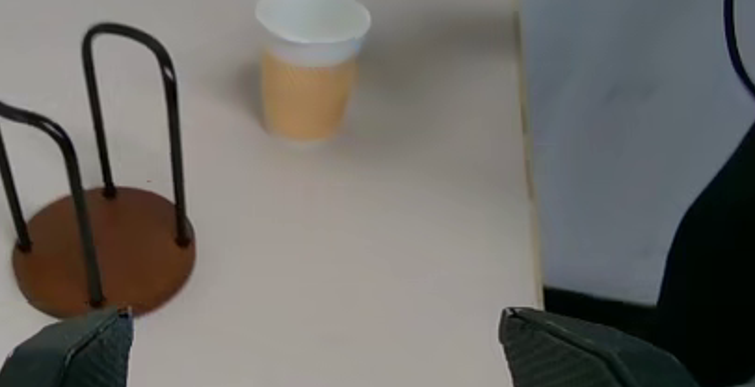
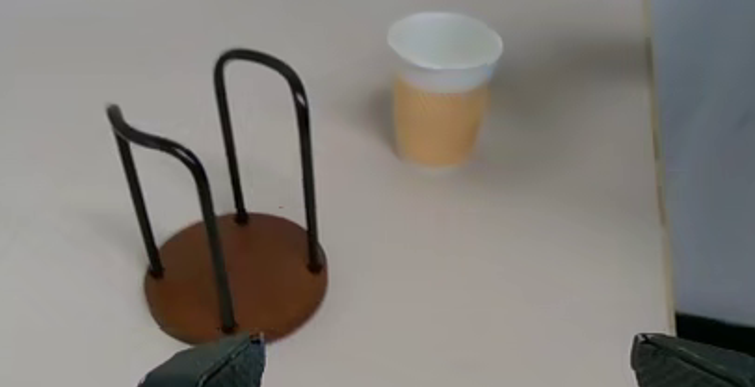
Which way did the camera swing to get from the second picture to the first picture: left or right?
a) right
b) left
a

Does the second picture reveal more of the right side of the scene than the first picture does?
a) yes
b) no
b

